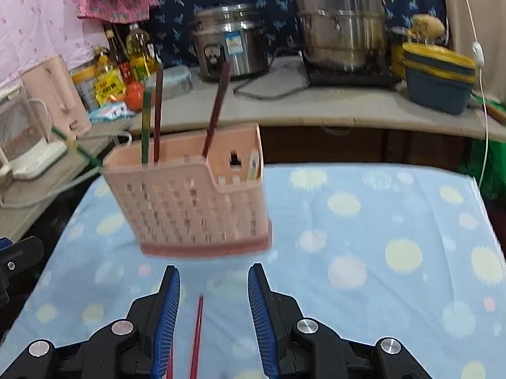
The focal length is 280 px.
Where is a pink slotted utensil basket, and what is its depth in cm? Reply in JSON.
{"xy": [188, 204], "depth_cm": 31.1}
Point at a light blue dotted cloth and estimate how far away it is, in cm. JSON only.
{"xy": [379, 251], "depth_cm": 30.0}
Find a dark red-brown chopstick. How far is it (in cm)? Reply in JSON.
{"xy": [198, 331], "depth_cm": 28.0}
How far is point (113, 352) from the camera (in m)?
0.063
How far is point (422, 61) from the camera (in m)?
0.451
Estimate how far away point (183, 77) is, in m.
0.810
